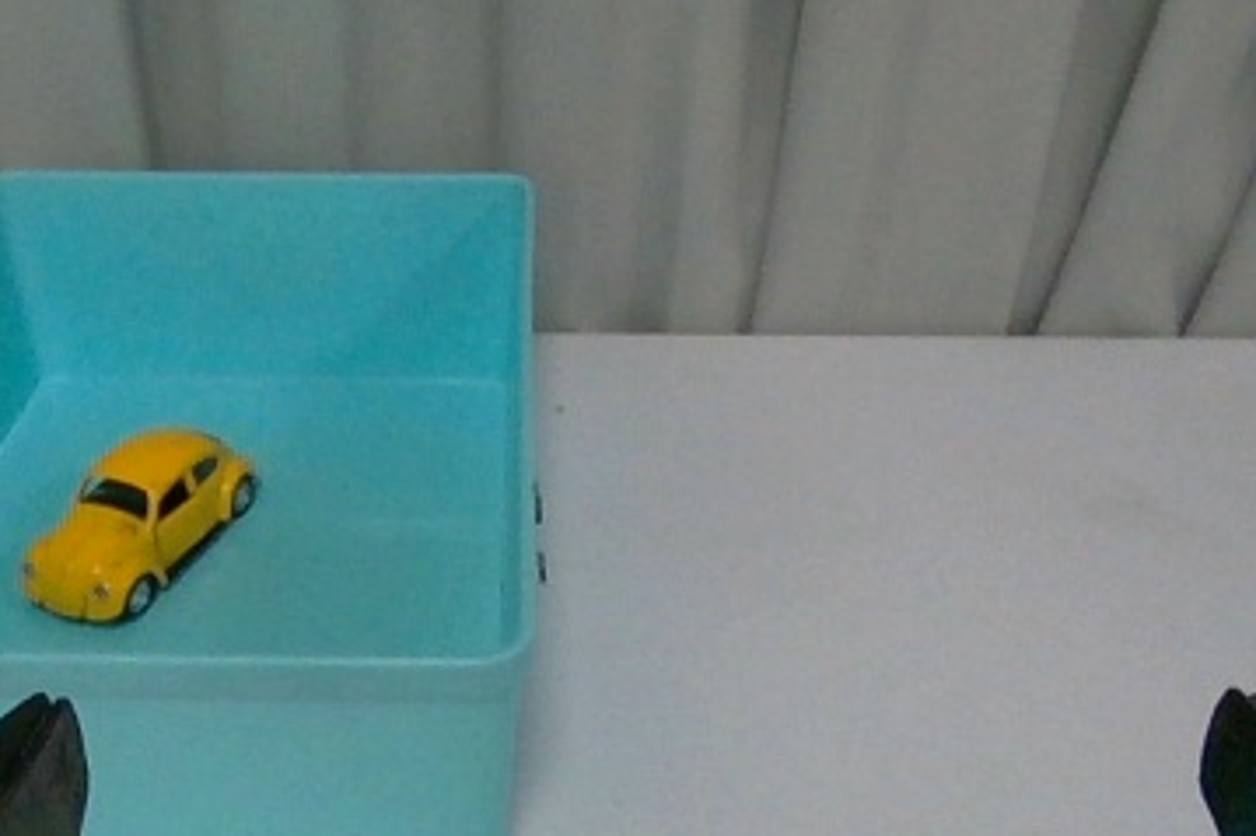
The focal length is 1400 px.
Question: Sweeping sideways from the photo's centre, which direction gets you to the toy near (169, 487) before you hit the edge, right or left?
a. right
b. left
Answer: b

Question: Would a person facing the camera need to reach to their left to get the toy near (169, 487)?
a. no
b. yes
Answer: a

